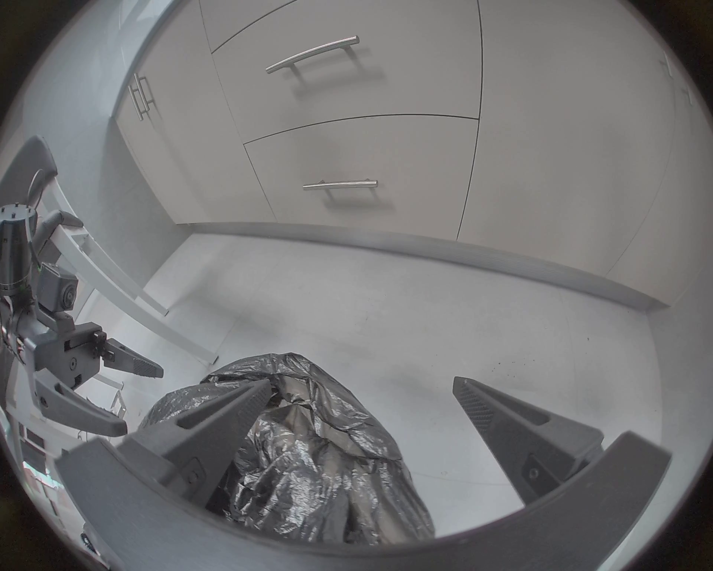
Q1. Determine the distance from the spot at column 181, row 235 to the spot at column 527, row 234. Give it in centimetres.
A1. Roughly 135.2 centimetres in a straight line.

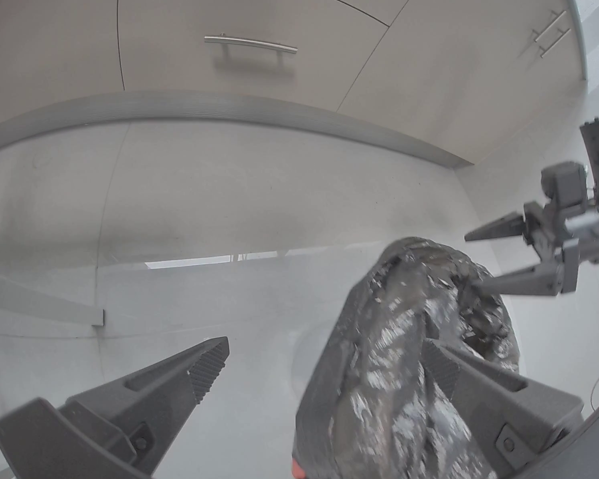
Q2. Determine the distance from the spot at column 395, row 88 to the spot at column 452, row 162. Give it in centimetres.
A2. Roughly 63.7 centimetres in a straight line.

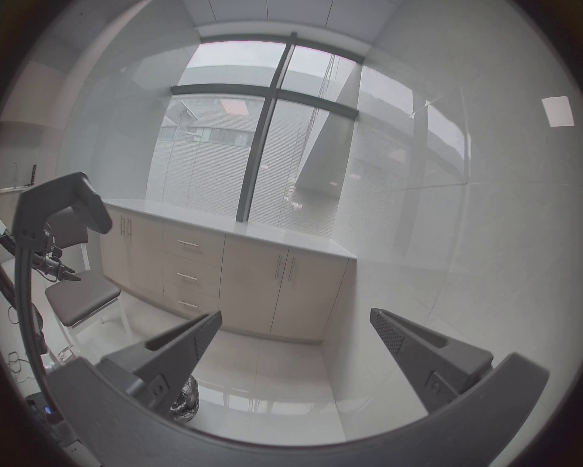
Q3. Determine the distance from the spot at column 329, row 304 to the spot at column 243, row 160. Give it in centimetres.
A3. Roughly 129.6 centimetres in a straight line.

